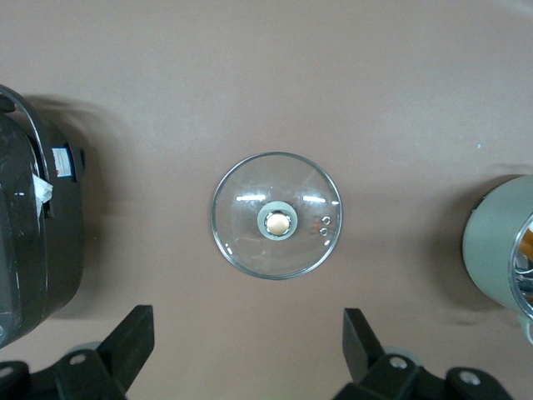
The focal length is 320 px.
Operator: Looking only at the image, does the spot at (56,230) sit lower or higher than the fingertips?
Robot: higher
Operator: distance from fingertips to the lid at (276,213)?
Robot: about 0.384 m
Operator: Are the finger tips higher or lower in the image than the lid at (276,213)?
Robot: lower
